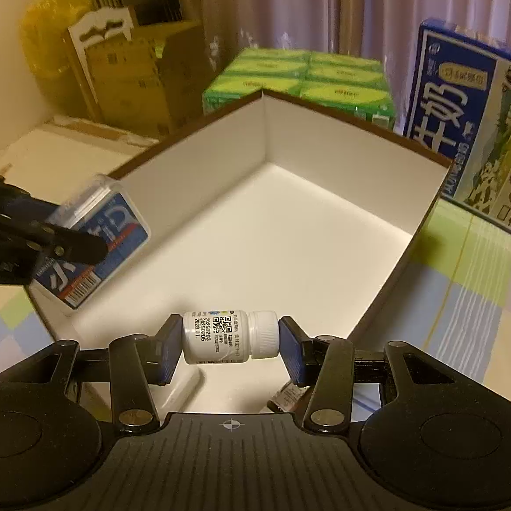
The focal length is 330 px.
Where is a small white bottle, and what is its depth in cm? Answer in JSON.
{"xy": [230, 336], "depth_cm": 13.1}
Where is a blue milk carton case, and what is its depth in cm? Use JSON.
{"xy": [485, 105], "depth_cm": 26.4}
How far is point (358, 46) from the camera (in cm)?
108.4
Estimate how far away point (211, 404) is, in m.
0.259
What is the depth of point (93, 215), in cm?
18.8
